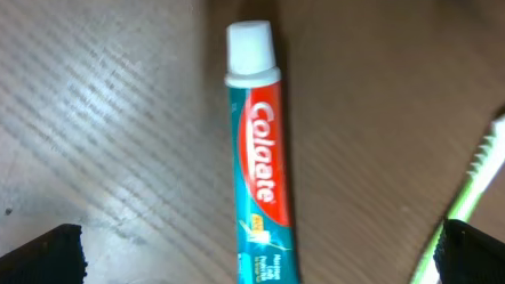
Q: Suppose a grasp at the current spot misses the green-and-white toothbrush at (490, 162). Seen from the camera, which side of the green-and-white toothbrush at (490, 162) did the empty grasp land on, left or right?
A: left
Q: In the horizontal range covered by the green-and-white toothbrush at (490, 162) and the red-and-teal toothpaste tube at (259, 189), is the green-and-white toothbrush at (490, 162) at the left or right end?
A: right
